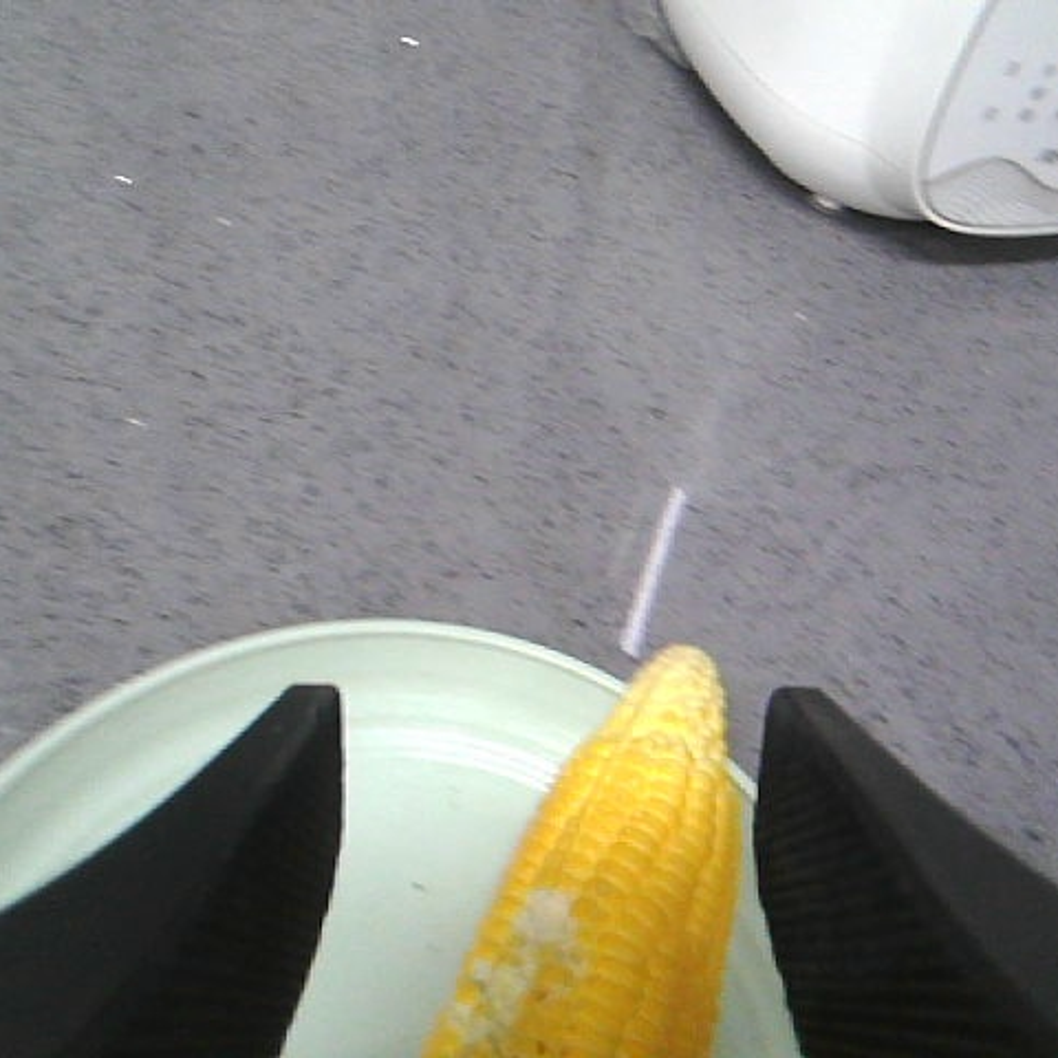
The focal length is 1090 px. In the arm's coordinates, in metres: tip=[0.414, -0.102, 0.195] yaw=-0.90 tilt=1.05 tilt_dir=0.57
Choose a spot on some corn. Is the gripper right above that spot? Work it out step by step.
Corn: at (598, 953)
Where the gripper would land: (472, 952)
Gap right in the image: about 0.020 m
Gap up in the image: about -0.001 m
Image right, in the arm's axes = (cos(yaw), sin(yaw)) = (cos(-0.90), sin(-0.90)) = (0.622, -0.783)
Image up, in the arm's axes = (-sin(yaw), cos(yaw)) = (0.783, 0.622)
Move = gap right * image right + gap up * image up = 0.020 * (0.622, -0.783) + (-0.001) * (0.783, 0.622) = (0.012, -0.016) m
Goal = tip + move = (0.414, -0.102) + (0.012, -0.016) = (0.426, -0.118) m
Distance to move = sqrt(0.012^2 + (-0.016)^2) = 0.02000 m
Lined up (within 0.02 m)? 0.02000 >= 0.02, so no
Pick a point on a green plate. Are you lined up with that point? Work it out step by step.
Green plate: at (466, 717)
Where the gripper would land: (472, 952)
Gap right in the image: about 0.001 m
Gap up in the image: about 0.063 m
Image right, in the arm's axes = (cos(yaw), sin(yaw)) = (cos(-0.90), sin(-0.90)) = (0.622, -0.783)
Image up, in the arm's axes = (-sin(yaw), cos(yaw)) = (0.783, 0.622)
Move = gap right * image right + gap up * image up = 0.001 * (0.622, -0.783) + 0.063 * (0.783, 0.622) = (0.050, 0.038) m
Goal = tip + move = (0.414, -0.102) + (0.050, 0.038) = (0.464, -0.064) m
Distance to move = sqrt(0.050^2 + 0.038^2) = 0.063 m
Lined up (within 0.02 m)? 0.063 >= 0.02, so no
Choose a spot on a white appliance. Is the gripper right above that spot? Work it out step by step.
White appliance: at (970, 115)
Where the gripper would land: (472, 952)
Gap right in the image: about 0.155 m
Gap up in the image: about 0.285 m
Image right, in the arm's axes = (cos(yaw), sin(yaw)) = (cos(-0.90), sin(-0.90)) = (0.622, -0.783)
Image up, in the arm's axes = (-sin(yaw), cos(yaw)) = (0.783, 0.622)
Move = gap right * image right + gap up * image up = 0.155 * (0.622, -0.783) + 0.285 * (0.783, 0.622) = (0.320, 0.056) m
Goal = tip + move = (0.414, -0.102) + (0.320, 0.056) = (0.734, -0.046) m
Distance to move = sqrt(0.320^2 + 0.056^2) = 0.325 m
Lined up (within 0.02 m)? 0.325 >= 0.02, so no
